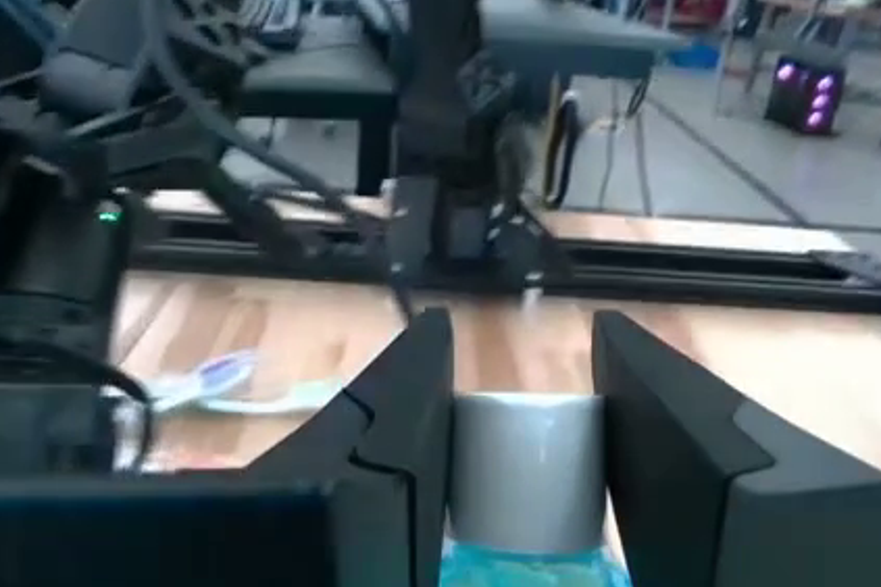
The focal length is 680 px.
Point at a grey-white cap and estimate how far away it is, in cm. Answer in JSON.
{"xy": [530, 463], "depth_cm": 8.6}
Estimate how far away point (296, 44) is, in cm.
103.1
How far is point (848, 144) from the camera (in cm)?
456.9
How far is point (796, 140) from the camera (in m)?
4.570
